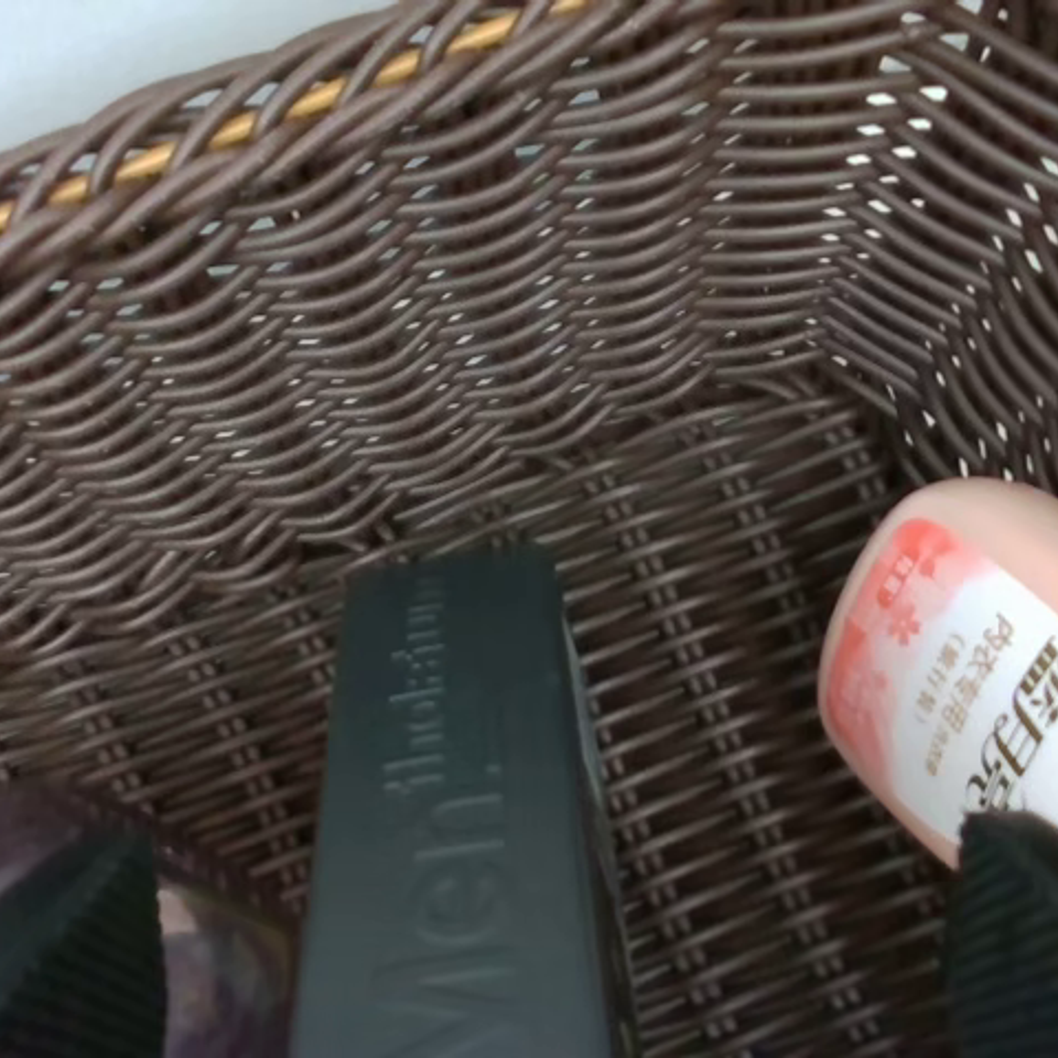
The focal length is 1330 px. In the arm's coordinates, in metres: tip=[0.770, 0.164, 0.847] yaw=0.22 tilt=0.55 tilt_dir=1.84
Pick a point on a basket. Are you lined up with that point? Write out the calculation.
Basket: pixel (644, 287)
Going straight down, the gripper lands at: (552, 837)
Offset right in the image ≈ 0.016 m
Offset up in the image ≈ 0.087 m
Image right, in the arm's axes = (cos(yaw), sin(yaw)) = (cos(0.22), sin(0.22)) = (0.976, 0.218)
Image up, in the arm's axes = (-sin(yaw), cos(yaw)) = (-0.218, 0.976)
Move = offset right × image right + offset up × image up = 0.016 × (0.976, 0.218) + 0.087 × (-0.218, 0.976) = (-0.003, 0.088) m
New position = tip + move = (0.770, 0.164) + (-0.003, 0.088) = (0.767, 0.252) m
Length of the move = √((-0.003)² + 0.088²) = 0.088 m
Lined up (within 0.02 m)? 0.088 ≥ 0.02, so no
